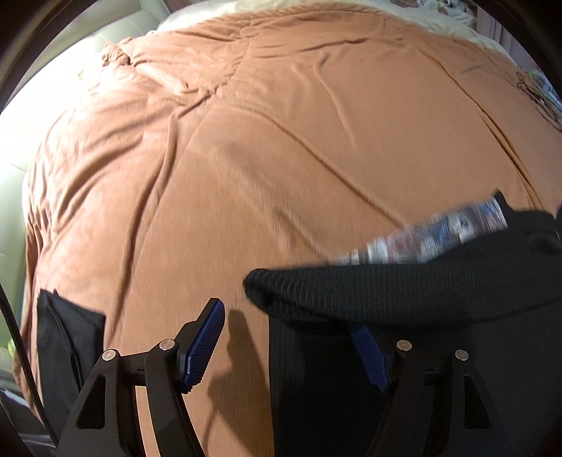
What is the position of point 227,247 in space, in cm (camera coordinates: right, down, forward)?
(-3.7, 0.3, 14.3)

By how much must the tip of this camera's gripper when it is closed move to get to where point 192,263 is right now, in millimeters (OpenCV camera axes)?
(-64, -20, 13)

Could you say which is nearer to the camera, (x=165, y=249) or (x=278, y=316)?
(x=278, y=316)

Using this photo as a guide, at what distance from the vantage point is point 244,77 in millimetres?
269

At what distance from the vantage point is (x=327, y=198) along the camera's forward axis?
147mm

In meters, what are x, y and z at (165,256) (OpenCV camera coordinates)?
(-0.091, 0.011, 0.151)

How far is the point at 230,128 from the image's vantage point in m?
0.203

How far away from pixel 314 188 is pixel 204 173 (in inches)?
3.93

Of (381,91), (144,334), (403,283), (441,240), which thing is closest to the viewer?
(403,283)

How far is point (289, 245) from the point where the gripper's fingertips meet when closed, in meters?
0.033

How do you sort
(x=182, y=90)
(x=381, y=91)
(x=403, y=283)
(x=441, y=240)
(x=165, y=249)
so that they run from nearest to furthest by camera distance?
(x=403, y=283)
(x=441, y=240)
(x=165, y=249)
(x=381, y=91)
(x=182, y=90)

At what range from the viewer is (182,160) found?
198 mm

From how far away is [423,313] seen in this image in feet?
0.254

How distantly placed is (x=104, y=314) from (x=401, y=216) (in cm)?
25.9

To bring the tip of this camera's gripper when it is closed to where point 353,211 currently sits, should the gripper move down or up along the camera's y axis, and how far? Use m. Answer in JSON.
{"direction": "up", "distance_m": 0.055}

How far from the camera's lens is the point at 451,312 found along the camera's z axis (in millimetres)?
74

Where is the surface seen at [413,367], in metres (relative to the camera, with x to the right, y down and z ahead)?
(0.046, 0.044, 0.056)

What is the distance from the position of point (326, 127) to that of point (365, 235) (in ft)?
0.372

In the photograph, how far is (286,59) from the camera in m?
0.277

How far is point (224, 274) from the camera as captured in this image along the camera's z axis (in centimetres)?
13.5

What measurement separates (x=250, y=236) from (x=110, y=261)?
151 millimetres

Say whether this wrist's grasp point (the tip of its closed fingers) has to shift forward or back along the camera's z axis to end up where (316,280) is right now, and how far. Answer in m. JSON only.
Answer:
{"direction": "back", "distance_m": 0.031}

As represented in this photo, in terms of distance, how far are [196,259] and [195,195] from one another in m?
0.058

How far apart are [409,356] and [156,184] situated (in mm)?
242

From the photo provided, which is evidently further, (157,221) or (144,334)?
(157,221)

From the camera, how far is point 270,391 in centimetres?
10.1

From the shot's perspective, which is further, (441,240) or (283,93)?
(283,93)
